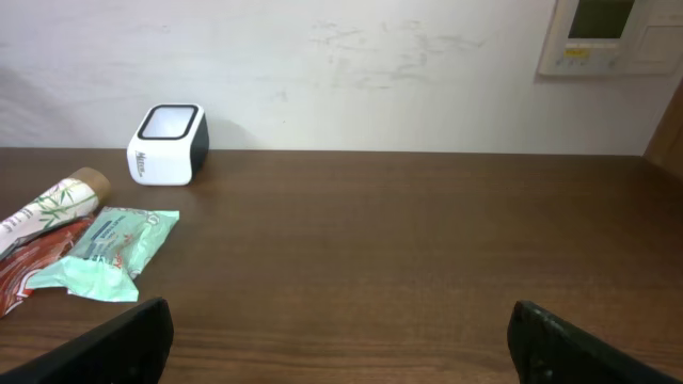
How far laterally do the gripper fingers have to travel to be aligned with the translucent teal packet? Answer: Roughly 20.8 cm to the left for the translucent teal packet.
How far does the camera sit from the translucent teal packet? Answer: Maybe 31.5 cm.
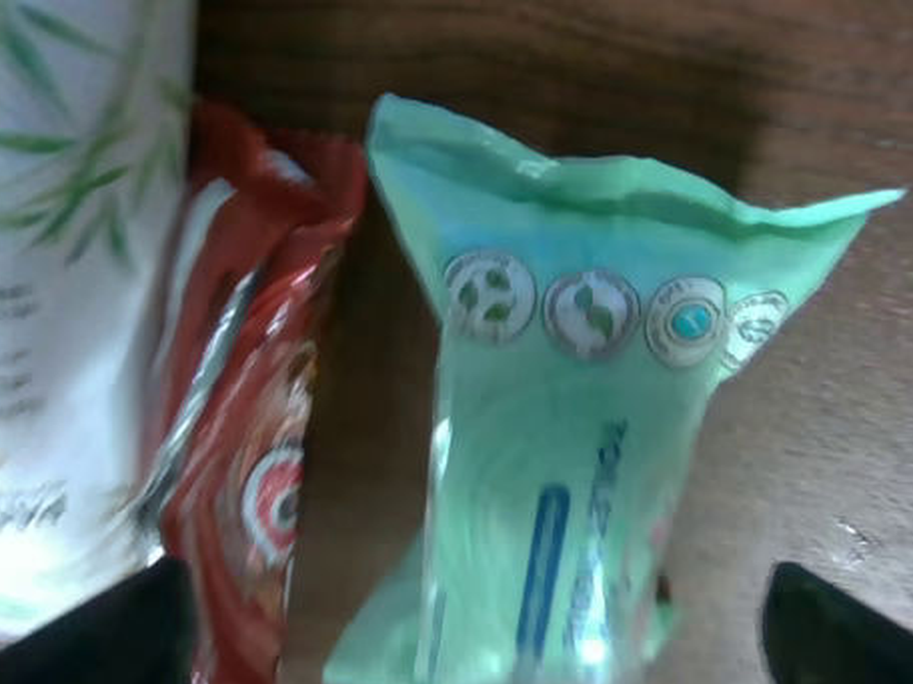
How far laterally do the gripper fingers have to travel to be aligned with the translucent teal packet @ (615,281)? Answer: Roughly 2.1 cm to the right for the translucent teal packet @ (615,281).
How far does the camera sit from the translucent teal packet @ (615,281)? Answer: Maybe 9.6 cm.
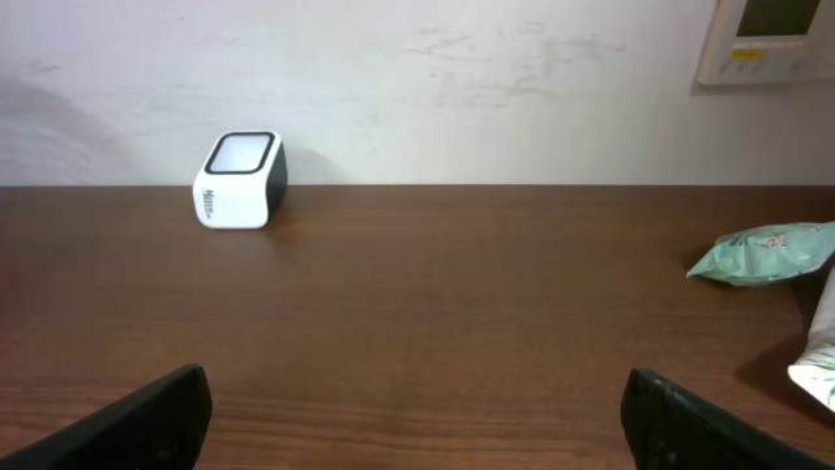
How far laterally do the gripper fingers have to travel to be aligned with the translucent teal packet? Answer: Roughly 32.1 cm to the right for the translucent teal packet.
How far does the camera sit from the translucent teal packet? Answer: Maybe 37.9 cm.
